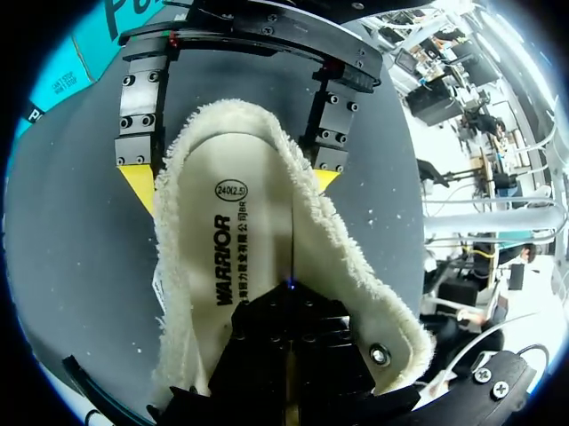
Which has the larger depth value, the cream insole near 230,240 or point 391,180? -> point 391,180
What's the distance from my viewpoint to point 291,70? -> 14.3 cm
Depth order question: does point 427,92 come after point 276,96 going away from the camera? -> yes
